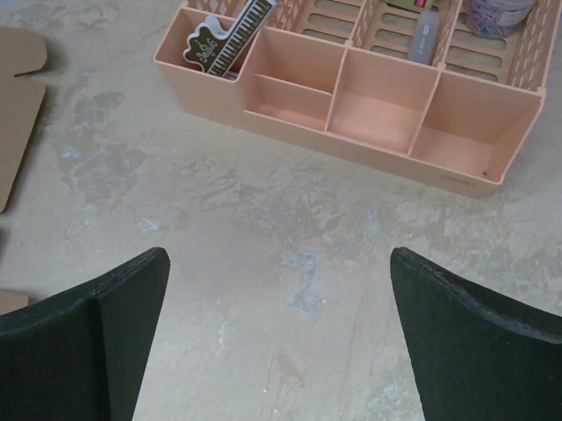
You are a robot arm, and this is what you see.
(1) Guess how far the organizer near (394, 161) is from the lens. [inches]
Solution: ~14.1 in.
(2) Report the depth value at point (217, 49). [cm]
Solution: ~35.6 cm.
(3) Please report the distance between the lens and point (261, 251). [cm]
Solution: ~37.3 cm.
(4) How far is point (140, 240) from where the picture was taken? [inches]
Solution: ~15.2 in.
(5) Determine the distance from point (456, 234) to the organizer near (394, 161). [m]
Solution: ~0.092 m.
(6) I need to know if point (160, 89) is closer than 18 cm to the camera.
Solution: Nope.
